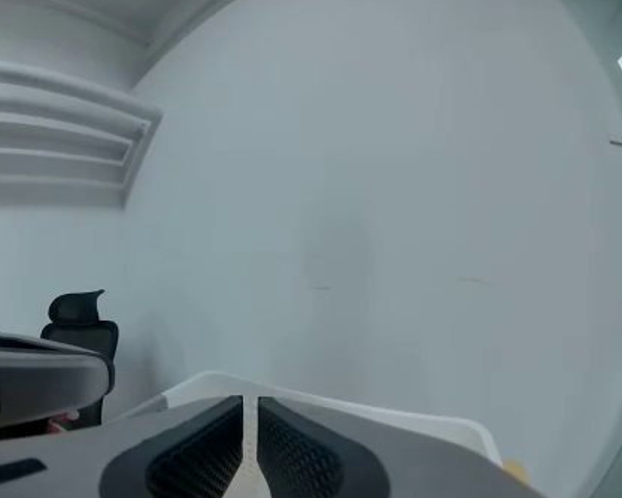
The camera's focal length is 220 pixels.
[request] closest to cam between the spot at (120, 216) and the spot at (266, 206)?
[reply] Between the spot at (120, 216) and the spot at (266, 206), the one that comes first in depth is the spot at (266, 206).
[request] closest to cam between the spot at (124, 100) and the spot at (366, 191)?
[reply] Between the spot at (124, 100) and the spot at (366, 191), the one that comes first in depth is the spot at (366, 191).
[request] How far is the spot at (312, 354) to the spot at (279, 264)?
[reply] The estimated distance from the spot at (279, 264) to the spot at (312, 354) is 33.0 centimetres.
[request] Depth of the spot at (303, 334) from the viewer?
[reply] The estimated depth of the spot at (303, 334) from the camera is 74.2 centimetres.
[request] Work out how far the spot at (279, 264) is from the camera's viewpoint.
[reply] Seen from the camera, the spot at (279, 264) lies at a depth of 77.6 centimetres.
